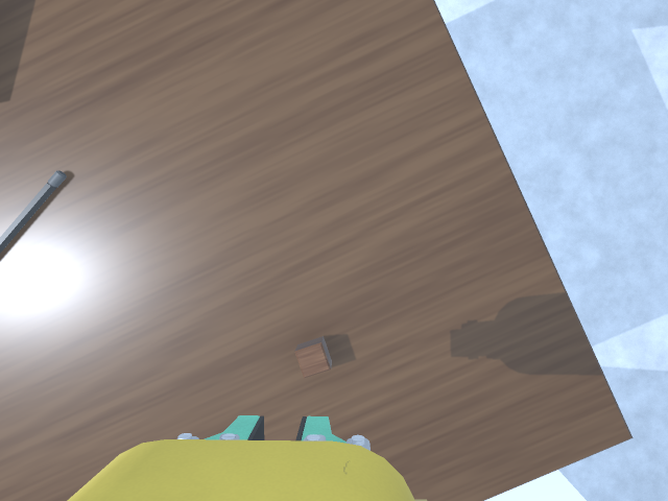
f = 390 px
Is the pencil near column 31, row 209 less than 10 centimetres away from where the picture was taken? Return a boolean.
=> False
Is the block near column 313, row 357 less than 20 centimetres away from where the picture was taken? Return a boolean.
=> False
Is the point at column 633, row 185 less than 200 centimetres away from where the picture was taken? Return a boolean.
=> True
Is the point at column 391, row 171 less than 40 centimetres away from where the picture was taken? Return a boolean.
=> True
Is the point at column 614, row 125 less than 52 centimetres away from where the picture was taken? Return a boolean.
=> False
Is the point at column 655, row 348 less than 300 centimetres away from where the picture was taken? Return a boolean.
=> True
